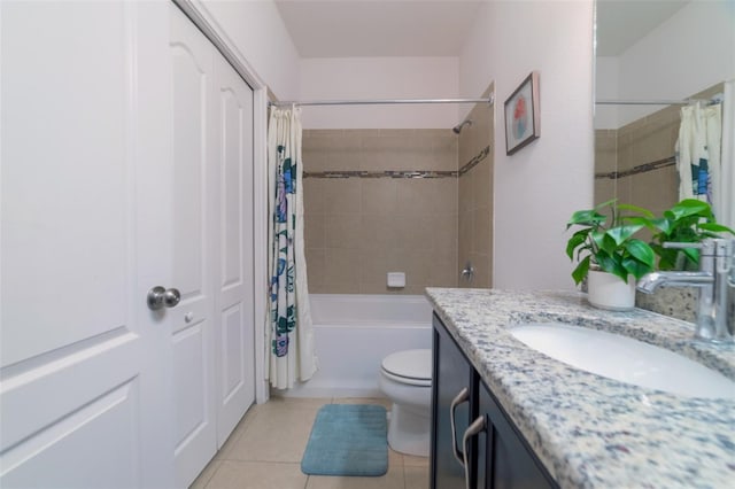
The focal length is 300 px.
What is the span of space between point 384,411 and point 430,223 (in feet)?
5.18

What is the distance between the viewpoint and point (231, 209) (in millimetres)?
1581

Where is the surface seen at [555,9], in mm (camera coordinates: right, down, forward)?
(730, -914, 1181)

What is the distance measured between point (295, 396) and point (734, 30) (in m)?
2.37

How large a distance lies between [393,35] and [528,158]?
5.41 ft

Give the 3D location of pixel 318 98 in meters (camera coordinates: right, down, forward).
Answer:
(-0.44, -1.32, 2.73)

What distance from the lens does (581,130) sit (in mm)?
1066

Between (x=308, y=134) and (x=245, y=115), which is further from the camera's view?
(x=308, y=134)

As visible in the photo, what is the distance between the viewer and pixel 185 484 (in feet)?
4.03

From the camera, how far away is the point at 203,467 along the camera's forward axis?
4.48 feet

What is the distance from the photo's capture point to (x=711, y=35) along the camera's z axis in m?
0.69

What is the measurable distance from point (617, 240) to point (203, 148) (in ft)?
4.93

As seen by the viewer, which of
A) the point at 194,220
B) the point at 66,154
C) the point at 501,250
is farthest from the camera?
the point at 501,250

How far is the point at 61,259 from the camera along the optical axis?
2.03 ft

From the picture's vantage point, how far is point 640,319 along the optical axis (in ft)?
2.36

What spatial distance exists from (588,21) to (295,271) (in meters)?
1.76

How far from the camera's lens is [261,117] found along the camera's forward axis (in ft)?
6.07

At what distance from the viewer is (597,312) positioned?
2.57ft

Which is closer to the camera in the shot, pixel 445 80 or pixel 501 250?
pixel 501 250

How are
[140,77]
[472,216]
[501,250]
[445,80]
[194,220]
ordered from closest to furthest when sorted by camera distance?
[140,77], [194,220], [501,250], [472,216], [445,80]

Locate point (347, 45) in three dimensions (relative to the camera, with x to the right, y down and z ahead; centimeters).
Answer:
(-17, -164, 250)

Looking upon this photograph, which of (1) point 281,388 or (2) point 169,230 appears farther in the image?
(1) point 281,388

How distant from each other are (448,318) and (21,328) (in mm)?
861
